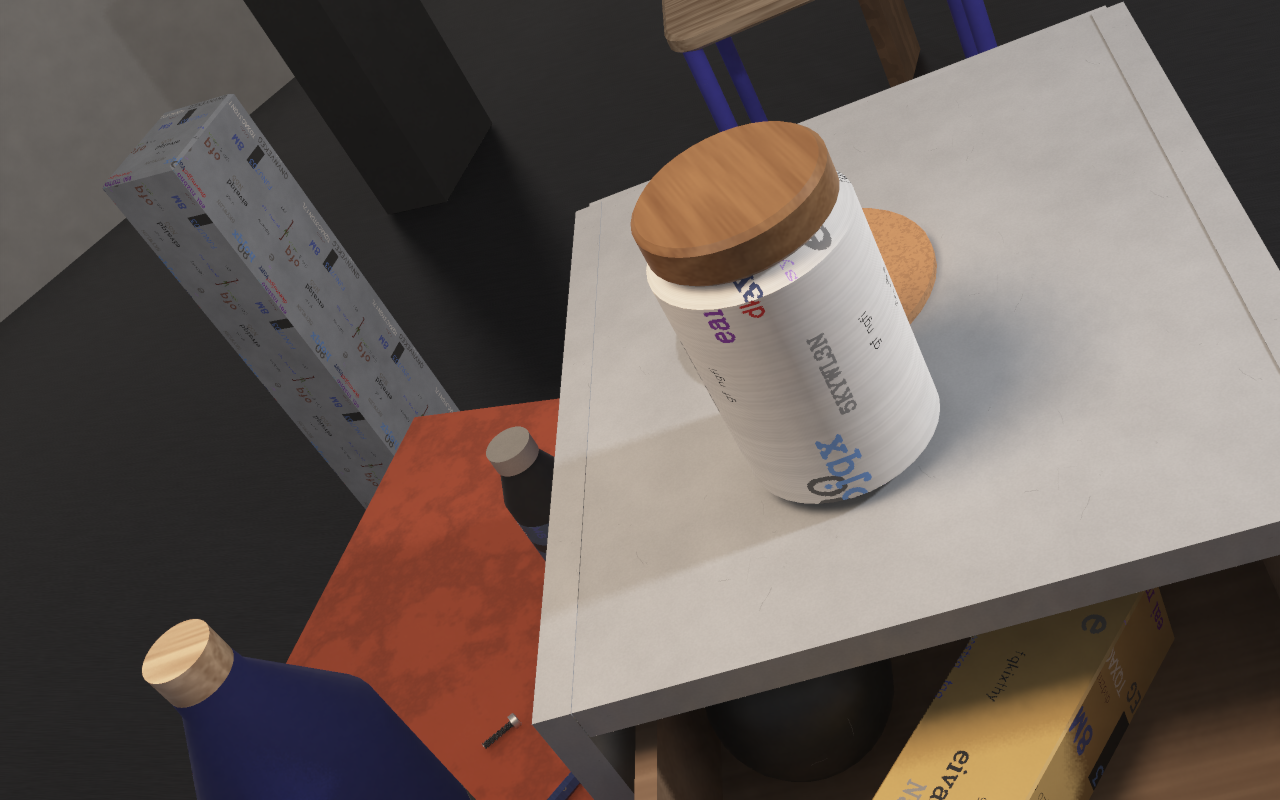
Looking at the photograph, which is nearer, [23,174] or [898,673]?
[898,673]

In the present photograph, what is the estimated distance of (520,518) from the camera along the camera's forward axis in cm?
86.8

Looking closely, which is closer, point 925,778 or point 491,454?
point 925,778

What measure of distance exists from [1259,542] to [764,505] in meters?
0.158

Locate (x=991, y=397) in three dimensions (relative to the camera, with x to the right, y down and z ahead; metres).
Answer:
(0.119, -0.001, 0.469)

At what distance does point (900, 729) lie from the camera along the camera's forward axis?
49.8cm

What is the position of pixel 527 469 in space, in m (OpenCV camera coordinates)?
(-0.069, 0.043, 0.852)

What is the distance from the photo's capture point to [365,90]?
2.758 meters

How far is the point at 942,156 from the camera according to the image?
1.913ft

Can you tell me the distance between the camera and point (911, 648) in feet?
1.394

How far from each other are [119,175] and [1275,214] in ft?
4.887

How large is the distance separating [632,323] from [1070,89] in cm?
20.8

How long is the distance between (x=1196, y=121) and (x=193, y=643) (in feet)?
6.208

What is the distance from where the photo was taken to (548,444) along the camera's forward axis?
3.459ft

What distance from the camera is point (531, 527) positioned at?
87.0 cm

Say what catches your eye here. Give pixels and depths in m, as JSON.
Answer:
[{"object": "bolt", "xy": [503, 730], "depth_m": 0.855}]

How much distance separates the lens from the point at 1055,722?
43.1 cm

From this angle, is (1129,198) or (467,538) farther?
(467,538)
